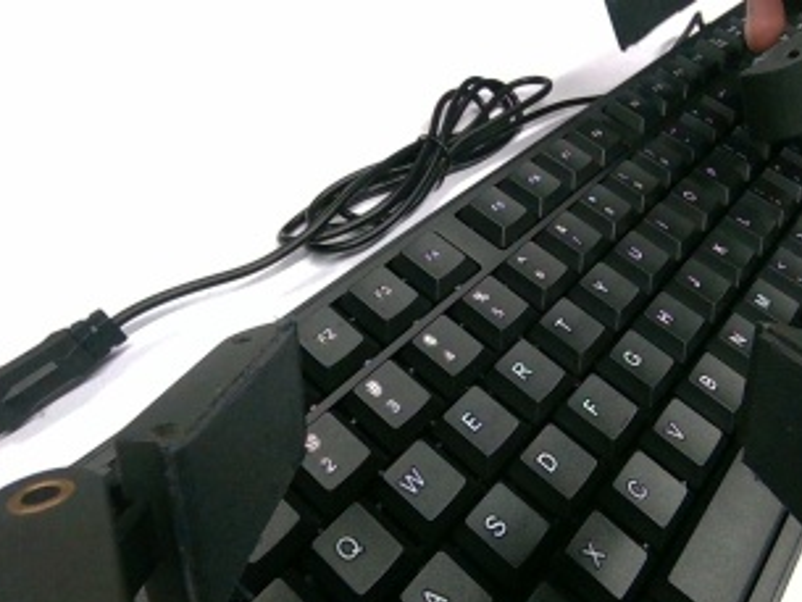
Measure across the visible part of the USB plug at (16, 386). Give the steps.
True size ≈ 1.3 cm
Opposite edges: (3, 367), (34, 413)
Size in the image = √((34 − 3)² + (413 − 367)²) = 55 px
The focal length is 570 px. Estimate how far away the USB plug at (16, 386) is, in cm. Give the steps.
Depth = focal length × true size ÷ size in the image = 570 × 1.3 ÷ 55 = 13.5 cm
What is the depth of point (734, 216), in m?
0.19
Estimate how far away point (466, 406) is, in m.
0.13
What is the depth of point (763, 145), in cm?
21.8
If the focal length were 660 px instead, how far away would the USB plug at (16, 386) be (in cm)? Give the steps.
Depth = focal length × true size ÷ size in the image = 660 × 1.3 ÷ 55 = 15.6 cm
